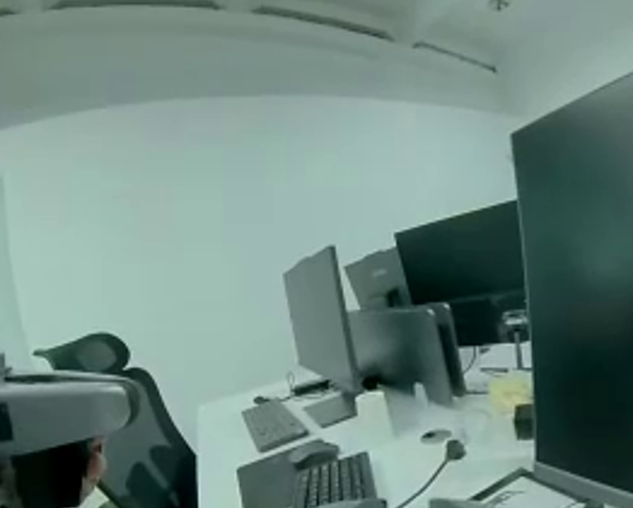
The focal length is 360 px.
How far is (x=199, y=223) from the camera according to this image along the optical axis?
2.143 metres

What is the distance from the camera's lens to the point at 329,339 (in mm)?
858

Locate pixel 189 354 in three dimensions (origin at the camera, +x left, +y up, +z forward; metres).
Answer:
(0.696, -0.519, 1.947)

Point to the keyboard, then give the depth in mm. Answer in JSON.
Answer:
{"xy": [332, 482], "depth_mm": 529}

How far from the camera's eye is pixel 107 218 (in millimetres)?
1995

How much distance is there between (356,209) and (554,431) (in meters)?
2.286

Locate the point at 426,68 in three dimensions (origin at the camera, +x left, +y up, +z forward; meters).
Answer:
(-0.918, 1.710, 3.100)

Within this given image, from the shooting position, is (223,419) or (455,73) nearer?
(223,419)

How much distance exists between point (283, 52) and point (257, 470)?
9.014 ft

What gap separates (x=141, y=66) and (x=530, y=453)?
2.796 metres

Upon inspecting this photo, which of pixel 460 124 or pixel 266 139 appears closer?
pixel 266 139

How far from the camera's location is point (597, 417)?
196mm

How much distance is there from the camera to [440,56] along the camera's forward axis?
10.555ft

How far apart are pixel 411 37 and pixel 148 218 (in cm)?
264.9

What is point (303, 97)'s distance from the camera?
2585mm

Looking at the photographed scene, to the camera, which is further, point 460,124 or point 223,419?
point 460,124

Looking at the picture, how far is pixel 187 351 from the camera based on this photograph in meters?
1.946

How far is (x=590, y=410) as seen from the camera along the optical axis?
0.203m
